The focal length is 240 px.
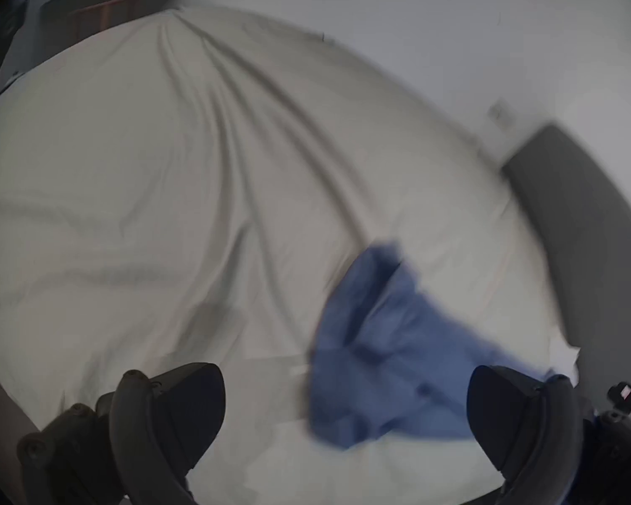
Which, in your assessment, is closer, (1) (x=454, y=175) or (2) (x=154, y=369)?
(2) (x=154, y=369)

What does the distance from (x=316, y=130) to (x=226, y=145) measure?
6.90 inches

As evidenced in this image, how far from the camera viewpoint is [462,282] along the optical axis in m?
0.358

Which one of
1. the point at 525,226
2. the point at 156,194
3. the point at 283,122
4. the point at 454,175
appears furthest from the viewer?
the point at 525,226

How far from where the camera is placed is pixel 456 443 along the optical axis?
0.665 feet

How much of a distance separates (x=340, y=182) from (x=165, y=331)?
287 millimetres

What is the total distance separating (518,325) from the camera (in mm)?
390

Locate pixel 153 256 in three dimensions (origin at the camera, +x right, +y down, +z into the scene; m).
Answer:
(-0.144, 0.003, 0.183)

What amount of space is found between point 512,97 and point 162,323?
161.9 centimetres

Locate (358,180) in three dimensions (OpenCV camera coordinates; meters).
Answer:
(0.067, -0.115, 0.364)

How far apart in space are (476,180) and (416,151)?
1.264 feet

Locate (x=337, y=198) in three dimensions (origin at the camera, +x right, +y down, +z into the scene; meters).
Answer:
(0.028, -0.073, 0.318)

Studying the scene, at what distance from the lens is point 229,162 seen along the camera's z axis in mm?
266

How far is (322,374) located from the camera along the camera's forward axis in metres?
0.196

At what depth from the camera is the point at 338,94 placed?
530mm

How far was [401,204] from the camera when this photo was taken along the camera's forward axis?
0.386 meters

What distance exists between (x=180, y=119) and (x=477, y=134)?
4.814 ft

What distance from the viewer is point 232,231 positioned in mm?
227

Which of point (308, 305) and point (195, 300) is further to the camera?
point (308, 305)

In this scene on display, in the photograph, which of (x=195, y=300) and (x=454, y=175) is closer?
(x=195, y=300)

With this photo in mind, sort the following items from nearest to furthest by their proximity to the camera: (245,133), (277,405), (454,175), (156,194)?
(277,405) < (156,194) < (245,133) < (454,175)

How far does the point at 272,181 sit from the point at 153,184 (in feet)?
0.458

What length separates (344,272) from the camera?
0.861 ft
